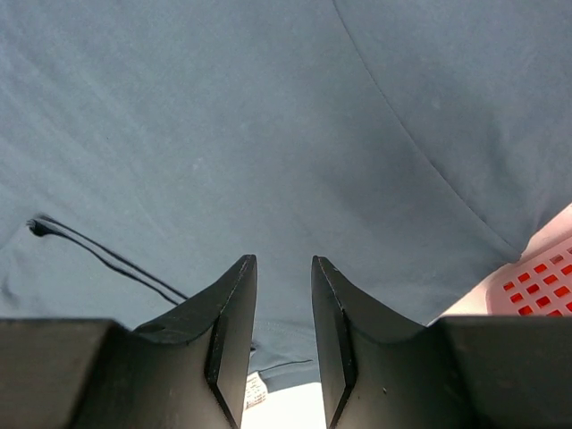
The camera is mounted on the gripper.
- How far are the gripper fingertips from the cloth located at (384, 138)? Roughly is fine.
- Around 10 centimetres to the cloth located at (384, 138).
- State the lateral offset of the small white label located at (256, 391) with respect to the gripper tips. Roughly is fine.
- Looks like 2 centimetres to the left.
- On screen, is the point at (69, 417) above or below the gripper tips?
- The point at (69, 417) appears below the gripper tips in the shot.
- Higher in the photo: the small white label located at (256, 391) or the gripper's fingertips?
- In the photo, the gripper's fingertips appear higher than the small white label located at (256, 391).
